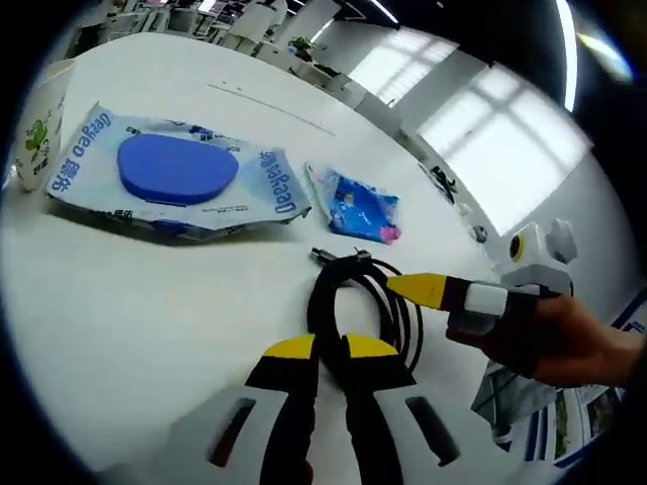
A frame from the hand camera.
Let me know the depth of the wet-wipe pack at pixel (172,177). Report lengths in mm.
115
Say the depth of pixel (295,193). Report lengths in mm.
165
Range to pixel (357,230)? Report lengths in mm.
240
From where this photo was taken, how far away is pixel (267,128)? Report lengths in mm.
266
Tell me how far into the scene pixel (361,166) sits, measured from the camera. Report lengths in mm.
410
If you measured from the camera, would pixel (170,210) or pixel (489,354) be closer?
pixel (170,210)
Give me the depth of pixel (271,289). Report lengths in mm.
137
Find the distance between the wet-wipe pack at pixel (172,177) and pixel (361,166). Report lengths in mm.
357
